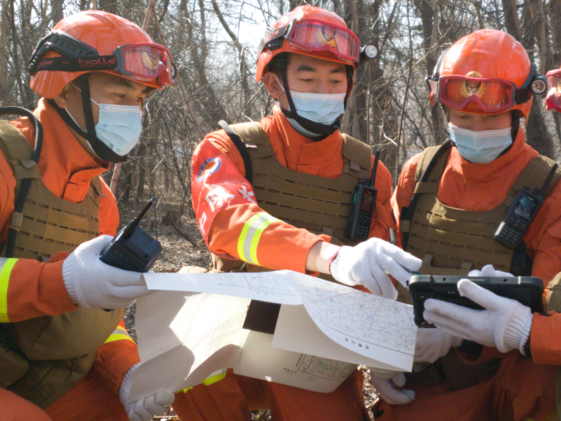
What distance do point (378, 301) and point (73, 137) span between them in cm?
148

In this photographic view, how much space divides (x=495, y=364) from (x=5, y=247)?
7.48 feet

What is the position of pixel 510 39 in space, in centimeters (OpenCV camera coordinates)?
(117, -88, 354)

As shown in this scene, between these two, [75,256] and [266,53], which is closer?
[75,256]

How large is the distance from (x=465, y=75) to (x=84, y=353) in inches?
84.6

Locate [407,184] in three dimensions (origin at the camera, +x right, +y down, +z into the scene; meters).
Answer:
(0.70, -0.14, 3.87)

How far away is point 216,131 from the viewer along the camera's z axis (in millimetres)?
4043

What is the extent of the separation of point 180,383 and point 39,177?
1002 mm

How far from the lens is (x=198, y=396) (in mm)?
3397

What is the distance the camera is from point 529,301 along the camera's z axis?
2603 millimetres

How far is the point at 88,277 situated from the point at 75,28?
118 cm

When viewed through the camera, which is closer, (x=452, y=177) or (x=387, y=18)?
(x=452, y=177)

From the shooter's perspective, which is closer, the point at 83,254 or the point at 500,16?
the point at 83,254

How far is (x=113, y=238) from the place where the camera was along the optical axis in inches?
113

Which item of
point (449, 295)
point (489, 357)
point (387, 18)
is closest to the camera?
point (449, 295)

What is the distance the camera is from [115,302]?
2.63 m

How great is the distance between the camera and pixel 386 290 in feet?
9.48

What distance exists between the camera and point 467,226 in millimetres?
3520

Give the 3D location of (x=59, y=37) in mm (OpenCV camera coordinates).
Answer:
(-931, -738, 3143)

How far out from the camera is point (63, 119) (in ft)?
10.4

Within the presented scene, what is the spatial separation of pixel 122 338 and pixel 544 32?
6.52 m

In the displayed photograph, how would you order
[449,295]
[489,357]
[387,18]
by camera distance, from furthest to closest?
[387,18] → [489,357] → [449,295]

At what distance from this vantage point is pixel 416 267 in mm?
2840
